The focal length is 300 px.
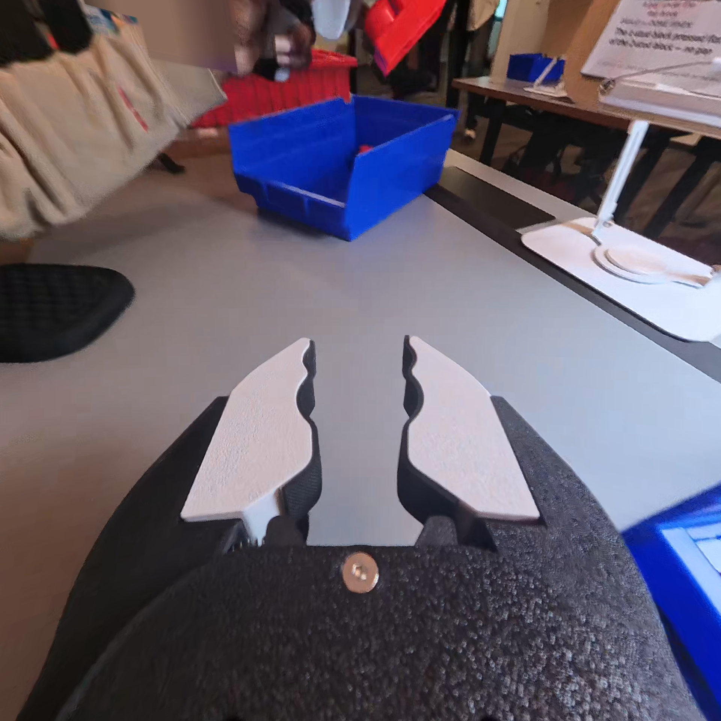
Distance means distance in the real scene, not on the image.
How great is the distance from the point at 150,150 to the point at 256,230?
0.443 feet

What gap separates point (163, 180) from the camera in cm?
54.8

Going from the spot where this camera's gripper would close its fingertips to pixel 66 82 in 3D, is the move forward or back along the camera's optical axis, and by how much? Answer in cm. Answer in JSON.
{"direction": "forward", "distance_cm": 14.0}

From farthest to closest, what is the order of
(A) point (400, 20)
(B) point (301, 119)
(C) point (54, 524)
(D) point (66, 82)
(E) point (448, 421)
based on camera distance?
1. (B) point (301, 119)
2. (D) point (66, 82)
3. (A) point (400, 20)
4. (C) point (54, 524)
5. (E) point (448, 421)

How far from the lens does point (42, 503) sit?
0.629 ft

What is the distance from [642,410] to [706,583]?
0.150 meters

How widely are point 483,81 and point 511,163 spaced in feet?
1.660

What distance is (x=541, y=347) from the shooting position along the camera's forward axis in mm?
284

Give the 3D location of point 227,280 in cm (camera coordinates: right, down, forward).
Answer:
(-15.3, -9.2, 34.8)

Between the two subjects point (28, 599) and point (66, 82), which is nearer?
point (28, 599)

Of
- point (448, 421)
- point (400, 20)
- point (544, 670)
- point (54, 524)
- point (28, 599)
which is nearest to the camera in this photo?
point (544, 670)

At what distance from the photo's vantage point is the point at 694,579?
126 mm

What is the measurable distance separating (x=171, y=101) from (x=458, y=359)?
40.4 centimetres

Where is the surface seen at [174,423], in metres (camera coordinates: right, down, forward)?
(-0.141, 0.048, 0.229)

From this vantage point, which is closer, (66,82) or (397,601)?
(397,601)

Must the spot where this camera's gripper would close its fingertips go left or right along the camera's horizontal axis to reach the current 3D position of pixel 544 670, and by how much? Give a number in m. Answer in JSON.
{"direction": "right", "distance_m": 0.025}

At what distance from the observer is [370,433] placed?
22.5cm

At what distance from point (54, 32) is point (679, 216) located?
4.024 m

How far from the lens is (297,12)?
0.281 meters

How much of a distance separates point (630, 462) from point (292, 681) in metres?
0.264

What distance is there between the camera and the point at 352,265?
14.62 inches

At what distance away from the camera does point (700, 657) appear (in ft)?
0.427

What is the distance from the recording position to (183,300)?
325 mm

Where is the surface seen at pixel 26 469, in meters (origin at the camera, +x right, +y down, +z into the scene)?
(-0.227, 0.074, 0.206)

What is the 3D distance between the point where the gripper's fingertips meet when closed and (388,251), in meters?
0.285

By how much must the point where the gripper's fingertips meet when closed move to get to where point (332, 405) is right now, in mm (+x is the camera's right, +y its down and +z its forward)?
(-22, 44, 96)
